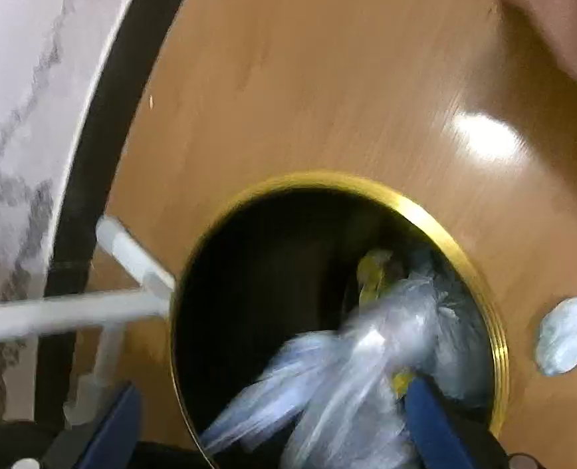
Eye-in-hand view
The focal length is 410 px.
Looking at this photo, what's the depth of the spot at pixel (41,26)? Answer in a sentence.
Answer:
I'd say 51.3 centimeters.
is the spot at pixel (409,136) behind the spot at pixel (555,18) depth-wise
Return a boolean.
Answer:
true
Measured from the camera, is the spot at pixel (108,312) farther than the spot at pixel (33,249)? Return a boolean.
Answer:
false
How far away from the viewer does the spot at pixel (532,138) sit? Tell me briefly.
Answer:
37.2 centimeters.
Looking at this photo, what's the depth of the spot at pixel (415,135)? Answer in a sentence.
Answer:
The spot at pixel (415,135) sits about 44.5 centimeters away.
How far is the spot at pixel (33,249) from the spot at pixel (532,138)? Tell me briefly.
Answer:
Around 81.7 centimeters, point to point.
